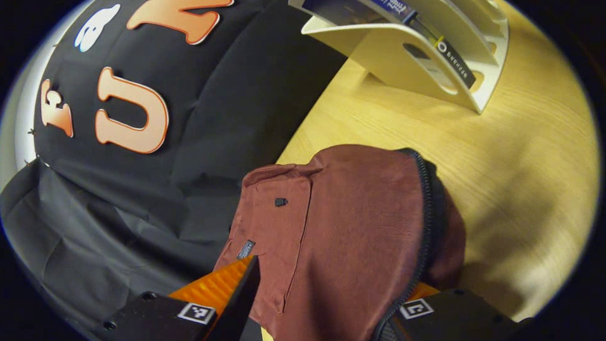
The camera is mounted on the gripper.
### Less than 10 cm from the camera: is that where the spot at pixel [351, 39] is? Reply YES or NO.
NO

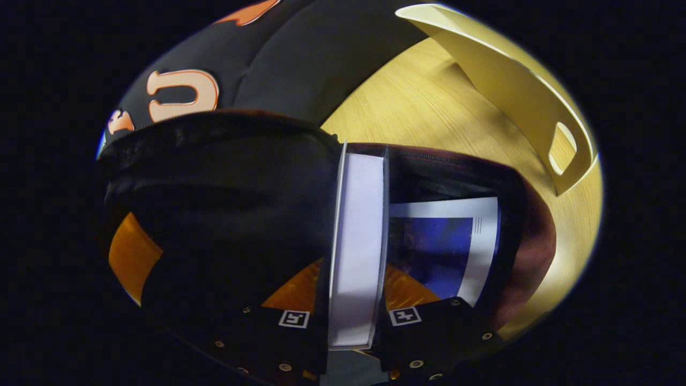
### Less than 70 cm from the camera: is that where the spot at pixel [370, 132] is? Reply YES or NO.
YES

